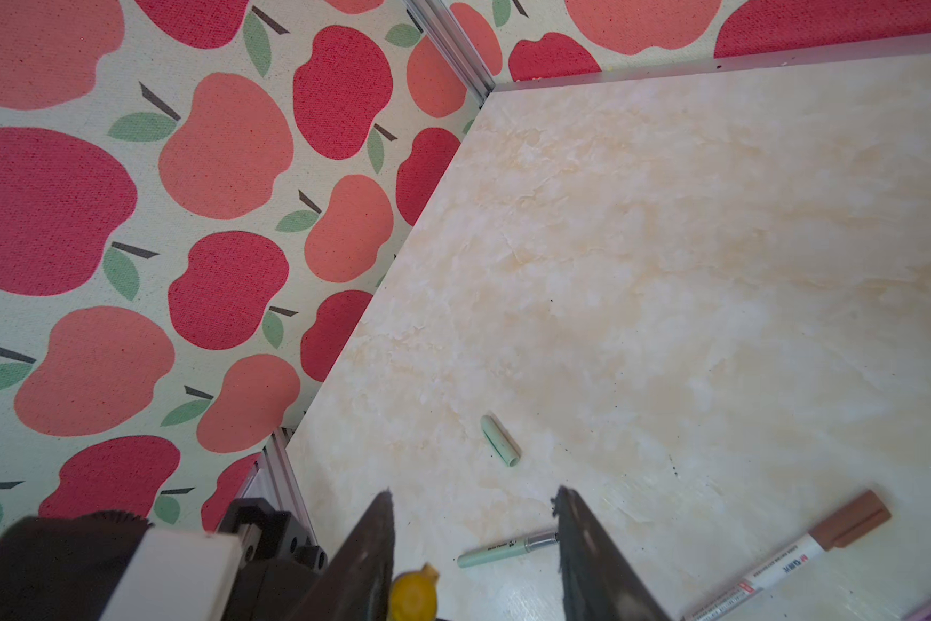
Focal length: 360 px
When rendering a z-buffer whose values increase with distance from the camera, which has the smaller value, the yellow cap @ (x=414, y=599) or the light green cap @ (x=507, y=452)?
The yellow cap.
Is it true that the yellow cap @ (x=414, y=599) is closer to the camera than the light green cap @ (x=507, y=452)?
Yes.
